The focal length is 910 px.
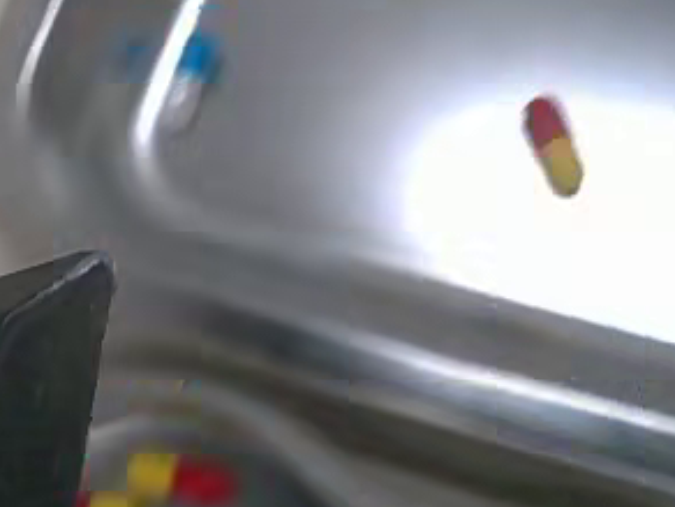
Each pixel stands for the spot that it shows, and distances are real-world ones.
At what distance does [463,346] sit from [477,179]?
0.04 meters

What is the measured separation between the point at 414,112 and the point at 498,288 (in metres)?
0.04

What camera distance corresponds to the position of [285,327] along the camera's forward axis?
0.529ft

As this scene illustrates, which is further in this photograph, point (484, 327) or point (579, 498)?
point (484, 327)

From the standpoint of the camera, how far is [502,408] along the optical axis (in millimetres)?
150

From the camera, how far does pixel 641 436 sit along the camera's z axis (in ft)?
0.47

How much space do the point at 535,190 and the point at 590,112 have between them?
0.02 metres

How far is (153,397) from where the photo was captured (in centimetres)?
16.7

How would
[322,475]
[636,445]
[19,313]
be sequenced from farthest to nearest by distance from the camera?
[322,475] → [636,445] → [19,313]

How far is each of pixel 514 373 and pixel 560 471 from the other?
0.67 inches

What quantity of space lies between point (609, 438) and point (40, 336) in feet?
0.32

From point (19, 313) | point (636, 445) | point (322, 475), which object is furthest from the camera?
point (322, 475)

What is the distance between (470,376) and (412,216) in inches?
1.79

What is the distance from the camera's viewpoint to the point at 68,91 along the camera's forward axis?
0.19 metres

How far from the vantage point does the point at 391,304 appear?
0.18 meters

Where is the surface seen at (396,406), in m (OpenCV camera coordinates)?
(0.010, 0.025, 0.152)

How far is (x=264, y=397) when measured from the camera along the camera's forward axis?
15.9 centimetres

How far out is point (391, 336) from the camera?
15.9cm

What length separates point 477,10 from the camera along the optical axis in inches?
7.83

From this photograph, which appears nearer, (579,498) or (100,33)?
(579,498)

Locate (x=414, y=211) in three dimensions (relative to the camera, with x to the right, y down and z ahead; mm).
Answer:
(16, -9, 188)

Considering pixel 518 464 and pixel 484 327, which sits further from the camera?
pixel 484 327

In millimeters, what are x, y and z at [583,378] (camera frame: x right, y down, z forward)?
(41, 20, 150)
